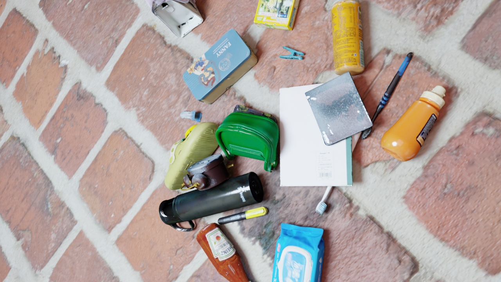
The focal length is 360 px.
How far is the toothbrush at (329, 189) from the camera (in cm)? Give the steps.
Edges: (359, 134), (317, 212)
Real span parallel to the image plane ≈ 17.6 cm
Apparent span = sqrt((359 - 317)^2 + (212 - 134)^2) = 89 px
Depth = focal length * real span / apparent span = 360 * 17.6 / 89 = 71.2 cm
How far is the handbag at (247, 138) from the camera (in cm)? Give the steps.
Edges: (215, 138), (279, 138)
Real span parallel to the image plane ≈ 13.4 cm
Apparent span = 279 - 215 = 64 px
Depth = focal length * real span / apparent span = 360 * 13.4 / 64 = 75.4 cm
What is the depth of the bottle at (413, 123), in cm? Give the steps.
Edges: (445, 88), (386, 152)
Real span parallel to the image plane ≈ 15.6 cm
Apparent span = sqrt((445 - 386)^2 + (152 - 88)^2) = 87 px
Depth = focal length * real span / apparent span = 360 * 15.6 / 87 = 64.6 cm
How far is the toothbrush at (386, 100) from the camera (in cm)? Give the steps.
Edges: (411, 52), (362, 139)
Real span parallel to the image plane ≈ 19.3 cm
Apparent span = sqrt((411 - 362)^2 + (139 - 52)^2) = 100 px
Depth = focal length * real span / apparent span = 360 * 19.3 / 100 = 69.5 cm
